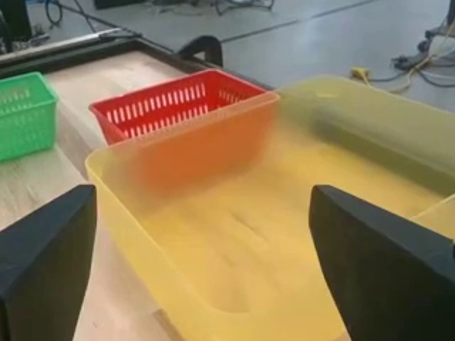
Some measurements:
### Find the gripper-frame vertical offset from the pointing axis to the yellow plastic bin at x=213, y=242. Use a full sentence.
The up/down move of the end effector in its own frame that lines it up with the yellow plastic bin at x=213, y=242 is 14.8cm down.

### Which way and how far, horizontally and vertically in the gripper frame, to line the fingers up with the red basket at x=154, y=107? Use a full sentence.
The sideways and vertical offset from the gripper's axis to the red basket at x=154, y=107 is 1.8cm left and 10.0cm down.

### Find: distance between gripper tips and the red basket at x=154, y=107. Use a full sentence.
From the fingertips, the distance to the red basket at x=154, y=107 comes to 37.8cm.

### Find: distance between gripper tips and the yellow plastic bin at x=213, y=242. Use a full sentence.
From the fingertips, the distance to the yellow plastic bin at x=213, y=242 comes to 24.6cm.

